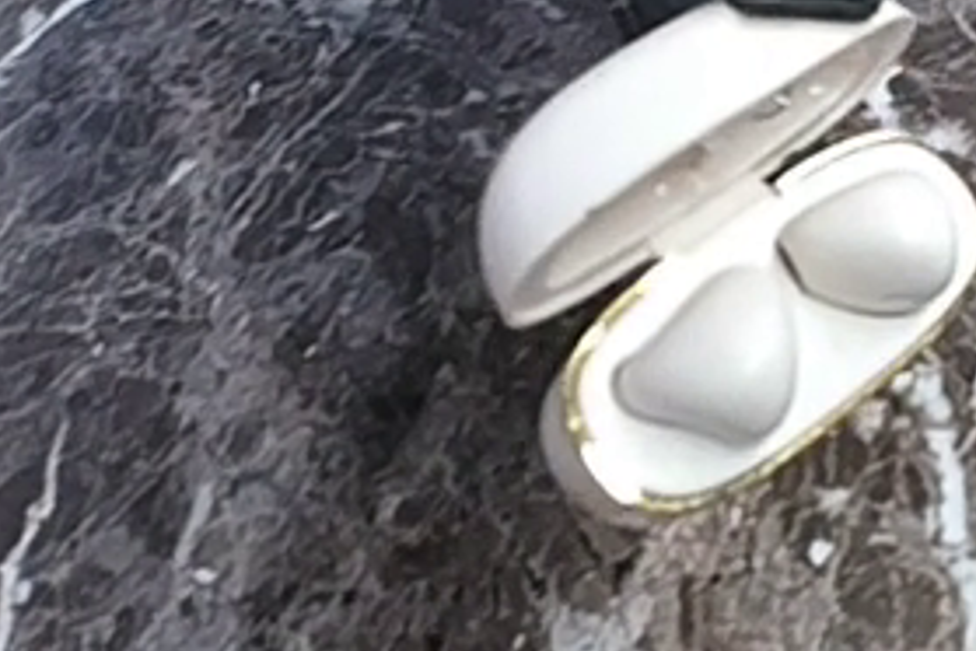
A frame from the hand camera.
If someone claimed the cream charging case at pixel (785, 292) is larger than the white seated earbud at pixel (715, 376), would they be in error?
no

Which would take less wrapping paper to cover completely, the white seated earbud at pixel (715, 376) or the cream charging case at pixel (785, 292)?
the white seated earbud

Say someone nudges the white seated earbud at pixel (715, 376) straight toward the middle of the picture. Would it slide right or left?
left

